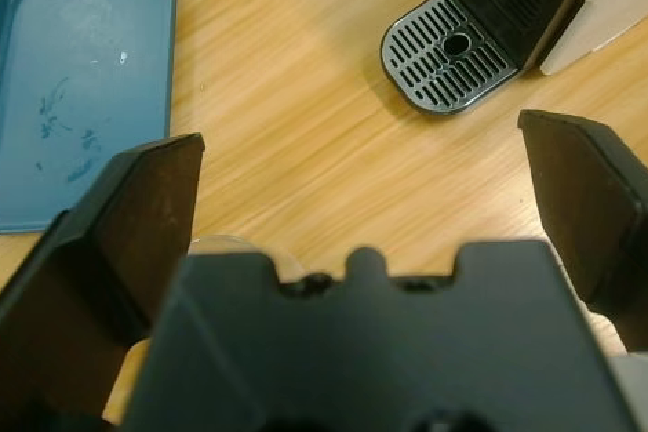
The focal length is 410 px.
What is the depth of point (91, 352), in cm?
7.5
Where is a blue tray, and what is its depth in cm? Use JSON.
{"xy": [76, 64], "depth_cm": 34.6}
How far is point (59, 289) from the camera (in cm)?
6.9
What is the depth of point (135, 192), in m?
0.086
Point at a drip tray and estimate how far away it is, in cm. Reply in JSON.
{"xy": [441, 60], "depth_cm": 29.2}
